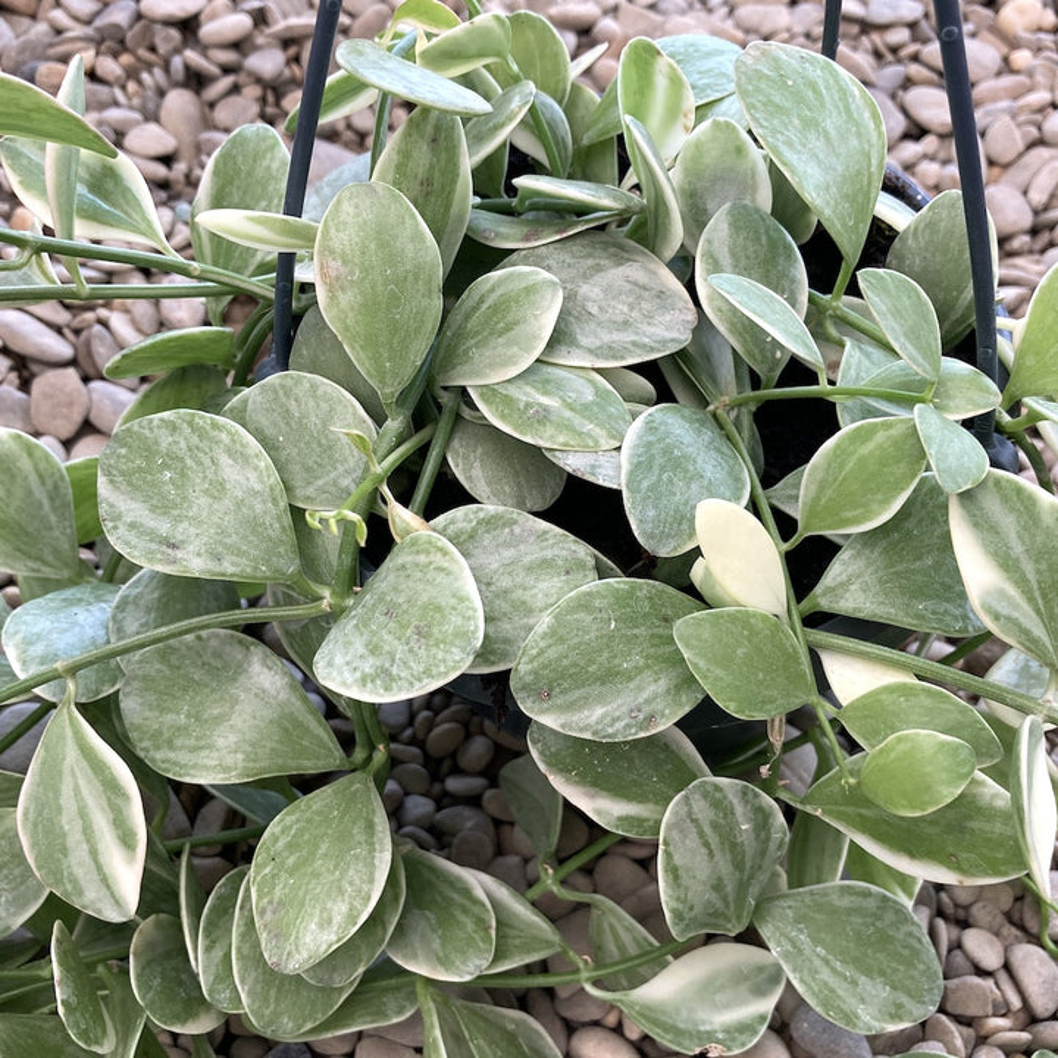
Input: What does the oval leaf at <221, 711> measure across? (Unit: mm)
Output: 34
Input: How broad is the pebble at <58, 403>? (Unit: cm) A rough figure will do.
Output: 2
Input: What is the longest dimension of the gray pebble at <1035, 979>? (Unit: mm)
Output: 21
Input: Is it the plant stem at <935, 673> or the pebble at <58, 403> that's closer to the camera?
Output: plant stem
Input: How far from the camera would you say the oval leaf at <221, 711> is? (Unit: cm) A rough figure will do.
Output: 43
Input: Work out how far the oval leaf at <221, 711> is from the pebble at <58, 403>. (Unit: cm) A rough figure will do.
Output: 22
